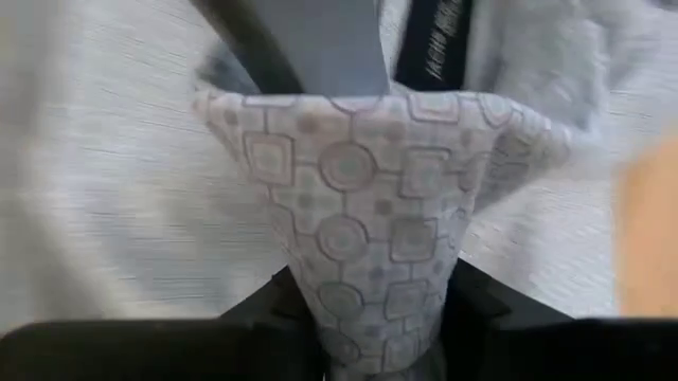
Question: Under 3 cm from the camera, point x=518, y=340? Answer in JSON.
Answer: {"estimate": false}

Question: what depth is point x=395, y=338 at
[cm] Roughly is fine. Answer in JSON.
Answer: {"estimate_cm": 7}

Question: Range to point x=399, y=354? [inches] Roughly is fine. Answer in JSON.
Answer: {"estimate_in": 3}

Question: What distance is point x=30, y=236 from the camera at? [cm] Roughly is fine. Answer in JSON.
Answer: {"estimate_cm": 16}

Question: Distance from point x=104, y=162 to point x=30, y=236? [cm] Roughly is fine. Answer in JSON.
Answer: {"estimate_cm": 5}

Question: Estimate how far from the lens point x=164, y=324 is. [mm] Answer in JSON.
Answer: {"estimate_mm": 35}

